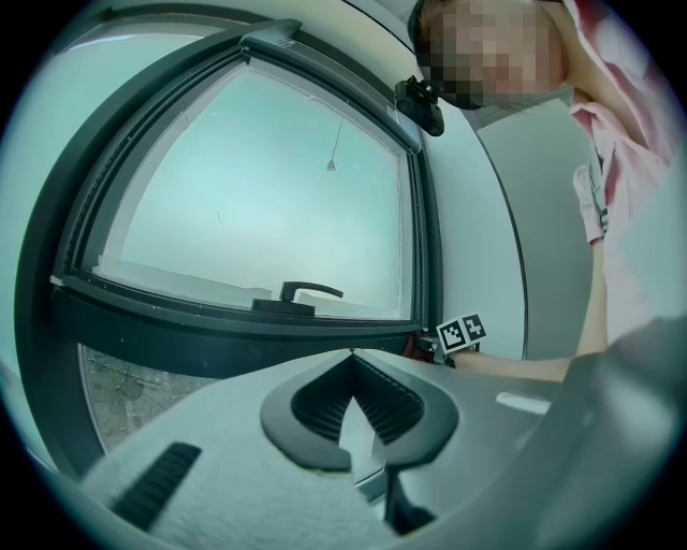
Estimate the camera's range to point [251, 359]. Use centimetres. Format: JSON

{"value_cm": 21.0}

depth from camera for point [425, 188]
Use centimetres. Format: JSON

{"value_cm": 57.4}

Which is the more faraway one, point [294, 170] or point [424, 198]? Format: JSON

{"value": "point [424, 198]"}

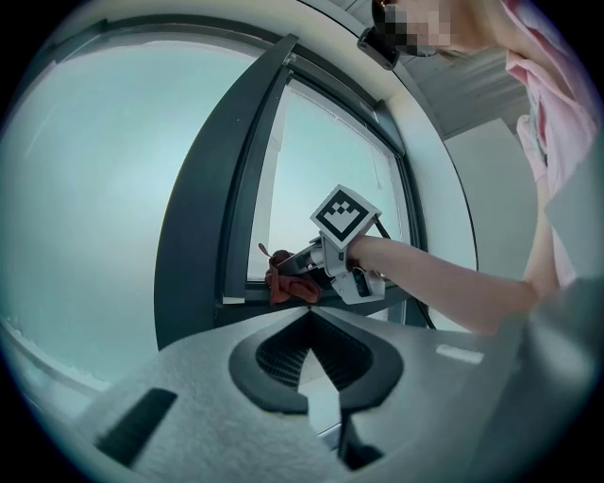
Estimate the camera's range to point [375, 248]. Use centimetres. Format: JSON

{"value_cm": 17.7}

depth from camera for point [228, 285]
Use centimetres. Format: JSON

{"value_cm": 18.7}

Which is the more faraway one, point [310, 221] or point [387, 216]? Format: JSON

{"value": "point [387, 216]"}

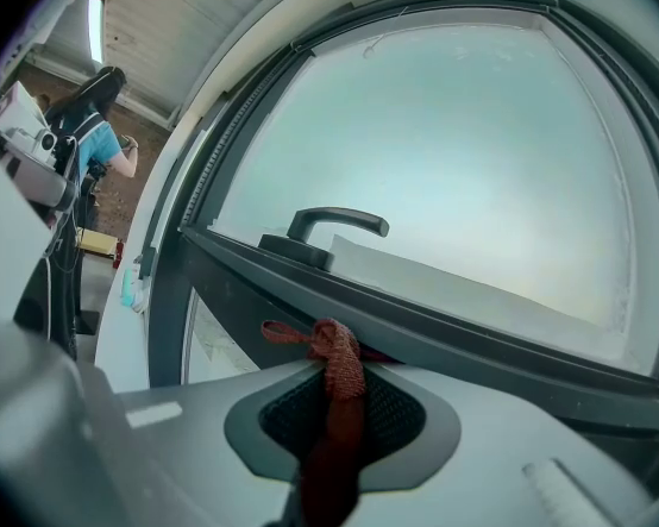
Estimate the camera's range to point [200, 208]. Use centimetres. Format: JSON

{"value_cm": 42.7}

depth from camera for point [453, 152]
Use centimetres. Format: JSON

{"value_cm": 15.9}

Which is the more faraway one, point [438, 303] or point [189, 280]? Format: JSON

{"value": "point [189, 280]"}

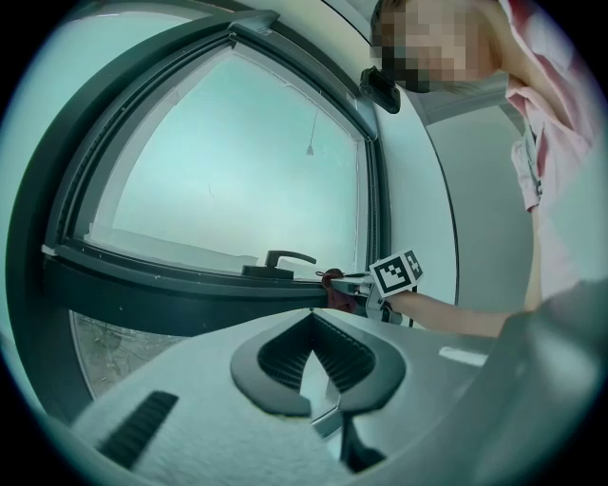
Estimate the camera's range to point [180, 176]. Use centimetres. Format: JSON

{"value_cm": 22.1}

depth from camera for point [346, 109]
Use centimetres. Format: JSON

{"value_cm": 49.7}

Which is the more faraway one, point [387, 159] or point [295, 133]? Format: JSON

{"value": "point [387, 159]"}

